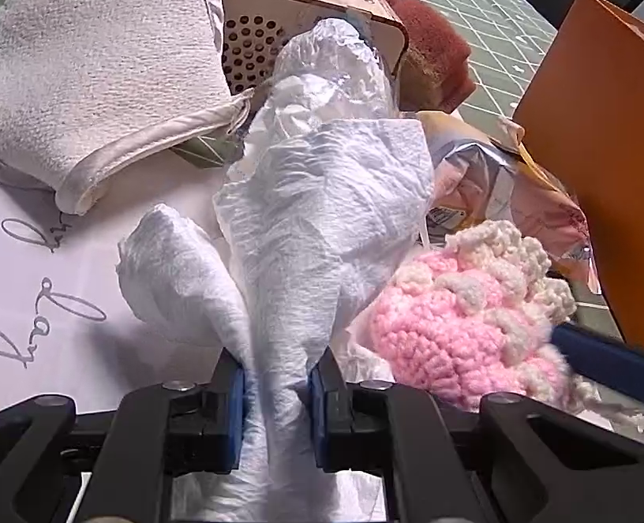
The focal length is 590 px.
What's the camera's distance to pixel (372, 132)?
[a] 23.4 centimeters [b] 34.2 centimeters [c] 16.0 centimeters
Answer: [c] 16.0 centimeters
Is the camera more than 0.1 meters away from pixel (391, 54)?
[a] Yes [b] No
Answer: [a] Yes
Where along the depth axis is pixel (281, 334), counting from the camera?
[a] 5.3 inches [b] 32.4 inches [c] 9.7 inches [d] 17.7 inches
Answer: [a] 5.3 inches
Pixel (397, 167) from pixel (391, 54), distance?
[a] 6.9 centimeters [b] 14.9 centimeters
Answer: [b] 14.9 centimeters
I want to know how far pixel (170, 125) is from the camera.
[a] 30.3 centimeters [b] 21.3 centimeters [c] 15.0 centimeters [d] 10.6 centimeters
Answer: [b] 21.3 centimeters
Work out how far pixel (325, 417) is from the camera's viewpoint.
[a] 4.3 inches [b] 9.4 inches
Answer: [a] 4.3 inches
